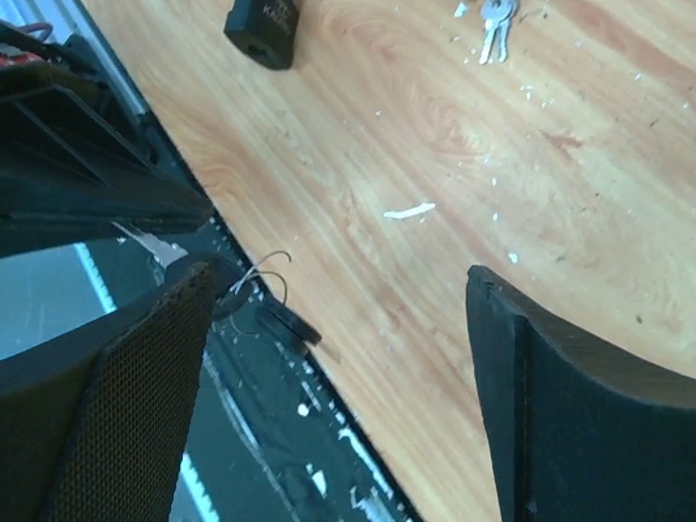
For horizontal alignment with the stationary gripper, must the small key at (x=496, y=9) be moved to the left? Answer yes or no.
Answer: yes
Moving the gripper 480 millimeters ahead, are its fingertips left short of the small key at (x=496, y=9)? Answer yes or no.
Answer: no
